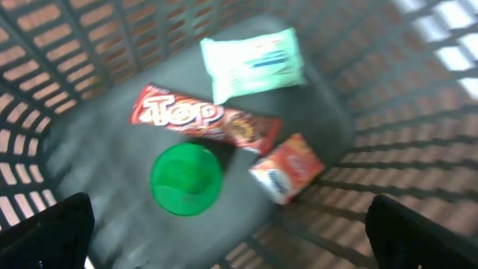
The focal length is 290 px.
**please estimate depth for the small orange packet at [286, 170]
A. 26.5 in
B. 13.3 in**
B

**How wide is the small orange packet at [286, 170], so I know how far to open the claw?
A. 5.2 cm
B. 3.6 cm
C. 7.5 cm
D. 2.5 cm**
C

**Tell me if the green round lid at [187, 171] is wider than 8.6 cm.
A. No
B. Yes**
A

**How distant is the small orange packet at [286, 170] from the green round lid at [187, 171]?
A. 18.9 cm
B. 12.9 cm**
B

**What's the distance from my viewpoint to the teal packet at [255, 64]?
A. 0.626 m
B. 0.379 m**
B

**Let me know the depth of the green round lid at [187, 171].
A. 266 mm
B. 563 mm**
A

